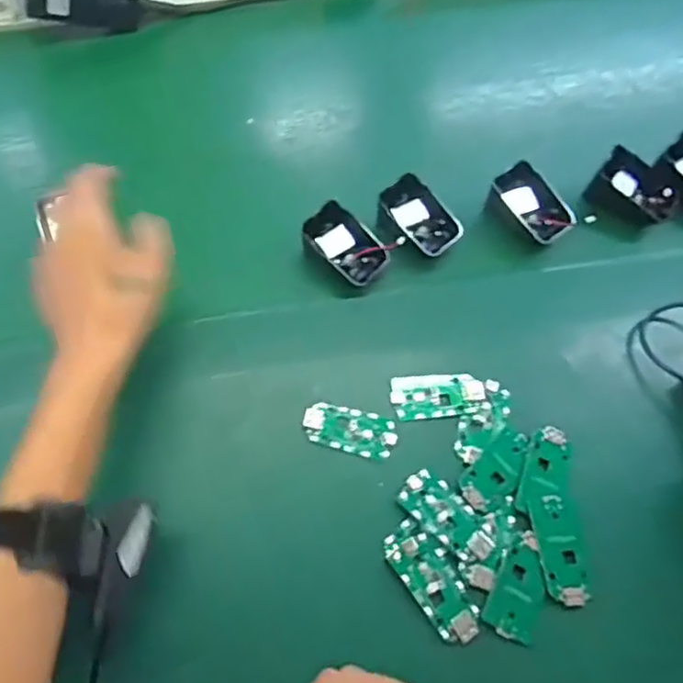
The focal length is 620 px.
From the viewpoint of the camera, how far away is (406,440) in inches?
17.96

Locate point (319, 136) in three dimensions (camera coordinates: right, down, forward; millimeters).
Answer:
(-46, -363, 1065)

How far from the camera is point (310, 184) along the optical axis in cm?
110.8

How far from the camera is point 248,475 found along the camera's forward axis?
1.447ft

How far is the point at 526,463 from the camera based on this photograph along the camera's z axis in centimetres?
45.3

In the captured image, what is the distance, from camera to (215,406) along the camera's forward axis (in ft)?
1.448

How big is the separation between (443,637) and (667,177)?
1.341ft

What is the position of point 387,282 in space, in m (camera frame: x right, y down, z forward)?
(0.035, -0.052, 0.532)

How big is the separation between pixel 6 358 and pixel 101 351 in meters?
0.367

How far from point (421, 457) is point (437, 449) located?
1.3 centimetres

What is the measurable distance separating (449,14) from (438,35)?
0.111 ft

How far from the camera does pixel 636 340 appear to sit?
0.502m

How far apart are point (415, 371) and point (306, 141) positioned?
25.40 inches

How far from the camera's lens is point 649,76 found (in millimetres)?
656

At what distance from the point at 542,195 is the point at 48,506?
0.443 m

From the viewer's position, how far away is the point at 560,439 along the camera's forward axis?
1.512ft

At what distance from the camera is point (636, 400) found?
498 millimetres

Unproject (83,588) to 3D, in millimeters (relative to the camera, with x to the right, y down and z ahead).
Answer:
(-149, 140, 352)
